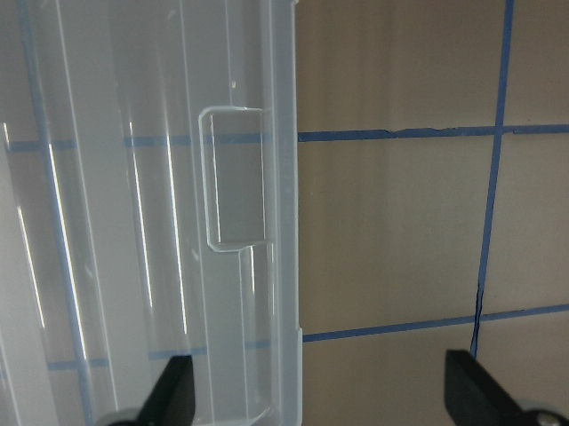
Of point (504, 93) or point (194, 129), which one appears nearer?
point (194, 129)

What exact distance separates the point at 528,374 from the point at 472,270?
7.80 inches

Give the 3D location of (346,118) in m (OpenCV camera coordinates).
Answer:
(0.063, -0.099, 0.433)

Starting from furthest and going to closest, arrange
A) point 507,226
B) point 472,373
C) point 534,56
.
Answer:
point 507,226 > point 534,56 > point 472,373

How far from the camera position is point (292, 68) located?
8.89 inches

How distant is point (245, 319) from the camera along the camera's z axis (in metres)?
0.47

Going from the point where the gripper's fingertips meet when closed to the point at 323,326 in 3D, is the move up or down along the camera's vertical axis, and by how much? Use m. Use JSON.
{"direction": "down", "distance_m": 0.078}

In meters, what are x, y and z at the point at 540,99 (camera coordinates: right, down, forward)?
(0.288, -0.128, 0.466)

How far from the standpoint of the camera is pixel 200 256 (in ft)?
1.46

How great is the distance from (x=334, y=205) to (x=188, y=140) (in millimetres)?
169

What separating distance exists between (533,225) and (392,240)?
185 millimetres

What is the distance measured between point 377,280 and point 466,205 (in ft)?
0.45

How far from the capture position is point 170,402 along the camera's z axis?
11.6 cm

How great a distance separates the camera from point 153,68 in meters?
0.39

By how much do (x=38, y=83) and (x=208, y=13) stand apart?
6.60 inches

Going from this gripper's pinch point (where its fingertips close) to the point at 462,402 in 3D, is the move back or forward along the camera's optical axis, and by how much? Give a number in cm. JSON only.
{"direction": "back", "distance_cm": 2.9}

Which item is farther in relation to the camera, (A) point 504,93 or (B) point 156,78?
(A) point 504,93

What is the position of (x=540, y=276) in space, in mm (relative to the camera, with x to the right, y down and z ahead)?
(328, 82, 532)

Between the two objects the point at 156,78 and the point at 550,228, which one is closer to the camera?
the point at 156,78

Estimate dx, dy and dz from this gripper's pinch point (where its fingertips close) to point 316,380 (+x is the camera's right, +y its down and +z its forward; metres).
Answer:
(0.026, 0.151, 0.355)

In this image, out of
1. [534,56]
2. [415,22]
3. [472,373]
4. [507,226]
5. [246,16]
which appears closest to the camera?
[472,373]

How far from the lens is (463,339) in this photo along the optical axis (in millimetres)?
536

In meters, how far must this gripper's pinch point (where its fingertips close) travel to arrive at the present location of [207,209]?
0.29

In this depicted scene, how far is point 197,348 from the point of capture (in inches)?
18.67

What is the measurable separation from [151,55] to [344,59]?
18.7cm

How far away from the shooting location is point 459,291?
1.691 ft

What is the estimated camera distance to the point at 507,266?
1.700 feet
